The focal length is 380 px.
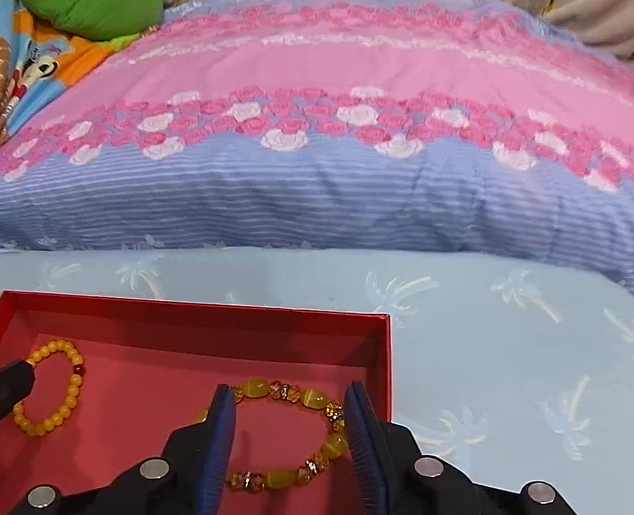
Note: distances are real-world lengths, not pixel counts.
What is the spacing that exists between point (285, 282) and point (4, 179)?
346 millimetres

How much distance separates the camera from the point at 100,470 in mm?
159

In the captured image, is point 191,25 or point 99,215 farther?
point 191,25

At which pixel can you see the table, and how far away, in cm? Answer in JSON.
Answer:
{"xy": [504, 331], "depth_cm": 21.1}

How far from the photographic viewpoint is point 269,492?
155 mm

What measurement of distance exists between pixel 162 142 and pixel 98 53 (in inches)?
17.56

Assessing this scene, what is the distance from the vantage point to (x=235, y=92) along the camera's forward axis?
0.376m

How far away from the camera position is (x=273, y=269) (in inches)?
9.98

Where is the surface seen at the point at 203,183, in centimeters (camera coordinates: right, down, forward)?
(-8.6, -5.8, 28.5)

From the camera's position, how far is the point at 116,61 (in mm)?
540

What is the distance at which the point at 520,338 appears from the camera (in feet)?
0.680

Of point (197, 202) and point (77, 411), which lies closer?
point (77, 411)

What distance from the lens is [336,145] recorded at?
29.4 cm

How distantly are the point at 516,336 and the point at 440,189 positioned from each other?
4.58 inches

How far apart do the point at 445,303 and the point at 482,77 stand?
34.5cm

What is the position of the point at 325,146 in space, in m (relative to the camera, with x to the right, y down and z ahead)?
(0.008, -0.087, 0.293)

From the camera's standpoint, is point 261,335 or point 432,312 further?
point 432,312

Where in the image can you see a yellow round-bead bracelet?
(64, 409)

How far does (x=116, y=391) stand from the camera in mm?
191

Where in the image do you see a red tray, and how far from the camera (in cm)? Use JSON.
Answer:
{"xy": [194, 313], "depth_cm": 18.0}
